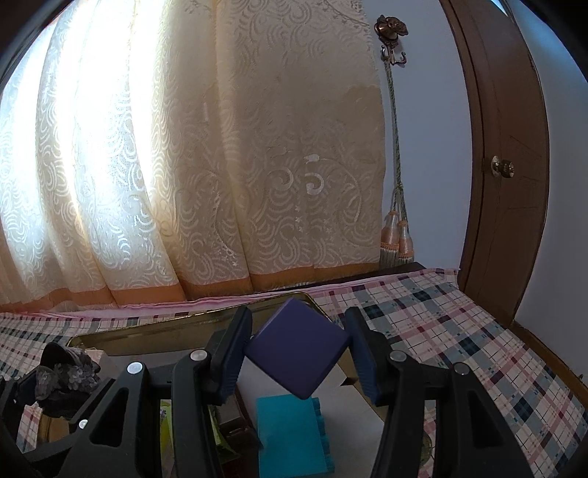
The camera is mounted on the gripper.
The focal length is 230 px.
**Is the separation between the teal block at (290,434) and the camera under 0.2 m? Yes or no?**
yes

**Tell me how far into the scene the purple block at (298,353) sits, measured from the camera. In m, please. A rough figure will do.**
0.09 m

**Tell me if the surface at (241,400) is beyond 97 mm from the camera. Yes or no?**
yes

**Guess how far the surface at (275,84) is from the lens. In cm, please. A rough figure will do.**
20 cm

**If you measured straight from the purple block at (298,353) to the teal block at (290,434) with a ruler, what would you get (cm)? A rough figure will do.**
7 cm

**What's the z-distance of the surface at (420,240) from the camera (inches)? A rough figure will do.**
17 in

